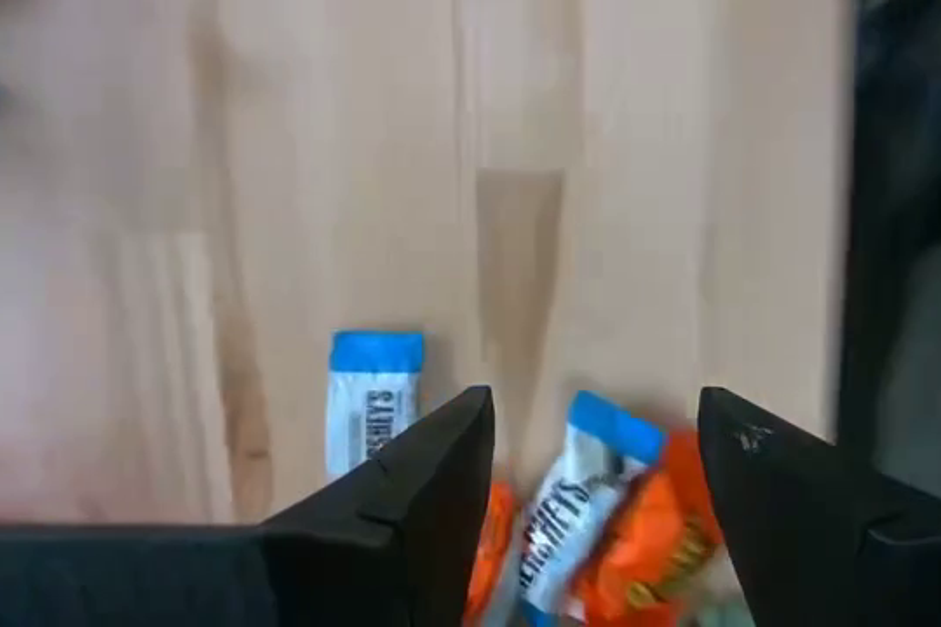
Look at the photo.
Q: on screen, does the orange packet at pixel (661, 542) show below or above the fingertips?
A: Below
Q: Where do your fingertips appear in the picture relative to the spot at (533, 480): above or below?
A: Above
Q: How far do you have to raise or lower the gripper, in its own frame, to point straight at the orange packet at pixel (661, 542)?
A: Down by 8.3 cm
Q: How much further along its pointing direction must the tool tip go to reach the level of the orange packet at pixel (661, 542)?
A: 5.9 cm
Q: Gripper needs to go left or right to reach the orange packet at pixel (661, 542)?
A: Right
